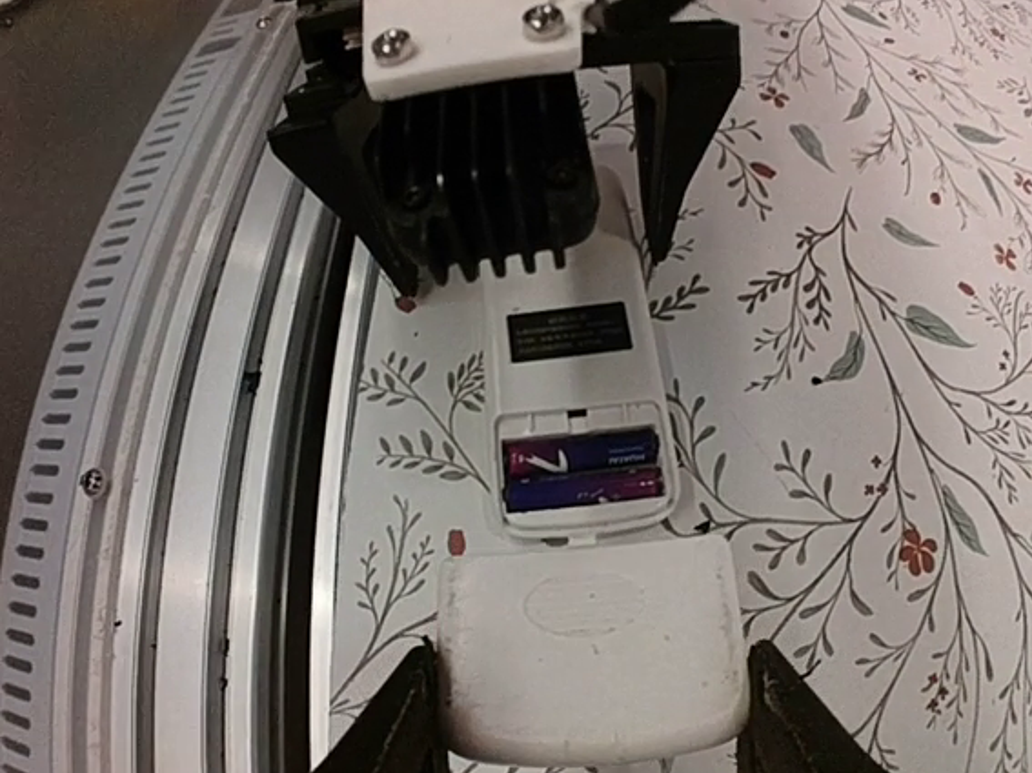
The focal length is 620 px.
the black label @ (579, 331) depth (from camera): 8 in.
